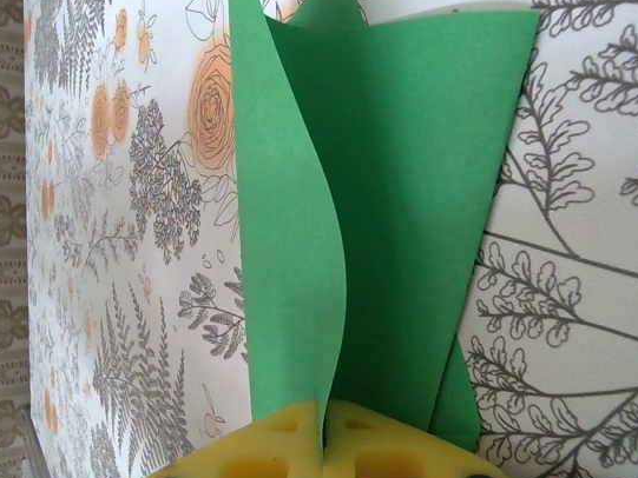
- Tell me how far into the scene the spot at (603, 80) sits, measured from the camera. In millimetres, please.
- Close to 59mm.
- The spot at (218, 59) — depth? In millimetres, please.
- 143mm or so.
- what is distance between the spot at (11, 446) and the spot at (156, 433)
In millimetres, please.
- roughly 598mm
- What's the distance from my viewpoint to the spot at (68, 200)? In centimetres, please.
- Somewhere near 33.5cm.
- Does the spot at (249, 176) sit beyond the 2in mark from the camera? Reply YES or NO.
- YES.
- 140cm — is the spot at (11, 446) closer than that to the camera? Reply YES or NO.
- YES.
